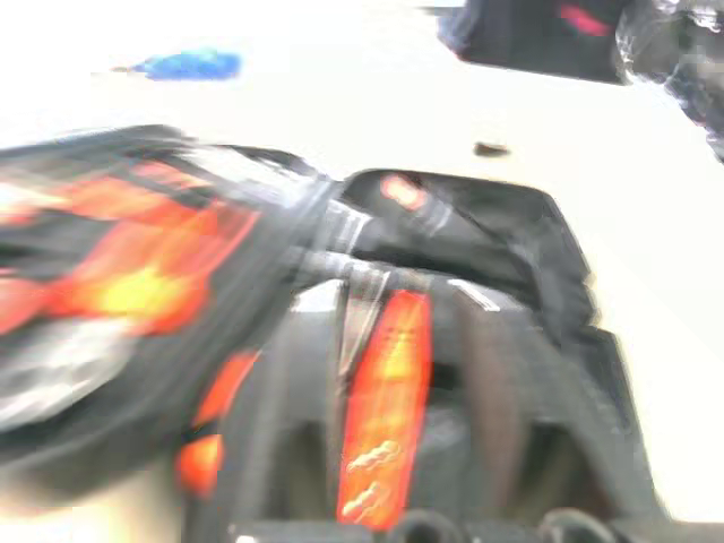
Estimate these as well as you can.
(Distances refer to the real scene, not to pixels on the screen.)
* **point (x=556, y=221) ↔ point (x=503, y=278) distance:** 6.8 cm
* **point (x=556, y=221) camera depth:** 26.2 cm
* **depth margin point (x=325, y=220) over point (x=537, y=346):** 17.0 cm
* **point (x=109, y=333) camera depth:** 16.0 cm
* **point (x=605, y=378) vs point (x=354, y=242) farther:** point (x=354, y=242)
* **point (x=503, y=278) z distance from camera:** 22.2 cm
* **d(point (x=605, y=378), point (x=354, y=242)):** 12.8 cm
